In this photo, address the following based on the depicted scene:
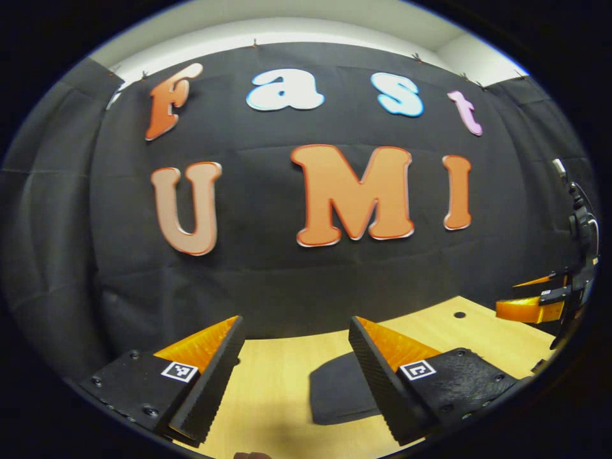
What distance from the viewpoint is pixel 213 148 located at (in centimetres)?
58.2

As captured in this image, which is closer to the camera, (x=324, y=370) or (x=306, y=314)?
(x=324, y=370)

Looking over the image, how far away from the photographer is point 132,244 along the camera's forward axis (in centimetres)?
57.5

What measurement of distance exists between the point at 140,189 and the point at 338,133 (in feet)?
2.51

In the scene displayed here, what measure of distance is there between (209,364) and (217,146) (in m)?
0.69

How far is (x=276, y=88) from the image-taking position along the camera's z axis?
556 millimetres

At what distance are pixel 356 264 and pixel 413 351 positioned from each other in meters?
0.58

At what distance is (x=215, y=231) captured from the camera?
61.5 cm

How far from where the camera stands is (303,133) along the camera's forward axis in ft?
1.88

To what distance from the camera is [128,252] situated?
56.5 centimetres

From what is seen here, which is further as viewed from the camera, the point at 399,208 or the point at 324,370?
the point at 399,208

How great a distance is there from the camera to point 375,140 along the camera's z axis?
575 millimetres

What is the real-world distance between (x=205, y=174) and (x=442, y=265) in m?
0.93

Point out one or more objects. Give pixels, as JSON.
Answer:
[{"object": "jeans", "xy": [337, 395]}]

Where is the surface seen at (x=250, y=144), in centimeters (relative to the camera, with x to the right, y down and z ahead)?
(-17.4, -30.9, 58.1)

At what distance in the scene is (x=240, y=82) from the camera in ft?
1.83

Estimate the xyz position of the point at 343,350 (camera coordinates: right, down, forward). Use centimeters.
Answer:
(12.2, 42.6, 52.2)
